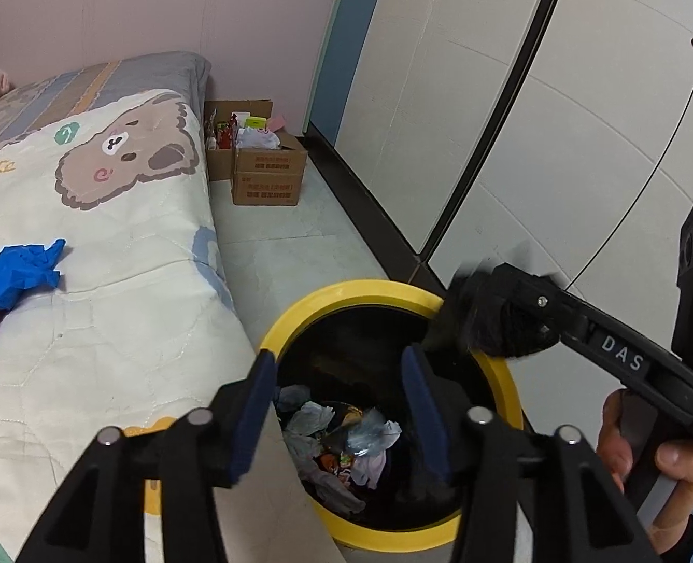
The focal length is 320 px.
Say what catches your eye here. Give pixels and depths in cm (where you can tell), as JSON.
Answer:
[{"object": "yellow-rimmed bin", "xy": [369, 290], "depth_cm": 34.2}, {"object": "blue glove", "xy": [6, 287]}, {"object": "bed", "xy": [121, 245], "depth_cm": 22.0}]

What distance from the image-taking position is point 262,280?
3.345ft

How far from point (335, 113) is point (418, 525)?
4.945 ft

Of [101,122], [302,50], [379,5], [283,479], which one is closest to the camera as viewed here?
[283,479]

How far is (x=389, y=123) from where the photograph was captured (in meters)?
1.01

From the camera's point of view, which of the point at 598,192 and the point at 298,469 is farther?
the point at 598,192

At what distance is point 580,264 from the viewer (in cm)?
53.5

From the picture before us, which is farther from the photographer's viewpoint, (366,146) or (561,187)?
(366,146)

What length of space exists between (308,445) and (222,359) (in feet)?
0.97

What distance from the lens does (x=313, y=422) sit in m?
0.46

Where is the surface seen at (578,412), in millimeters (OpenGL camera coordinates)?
(542, -306, -549)

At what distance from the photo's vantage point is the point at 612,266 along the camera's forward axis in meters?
0.47

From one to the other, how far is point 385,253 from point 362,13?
103.9 cm

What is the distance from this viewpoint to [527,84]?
538 millimetres

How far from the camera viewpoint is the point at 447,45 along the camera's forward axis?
69.8 cm

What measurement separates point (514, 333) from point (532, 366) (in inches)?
24.85

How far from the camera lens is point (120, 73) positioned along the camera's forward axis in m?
0.74

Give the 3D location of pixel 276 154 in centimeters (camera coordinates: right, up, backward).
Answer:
(-27.0, 49.1, -114.6)
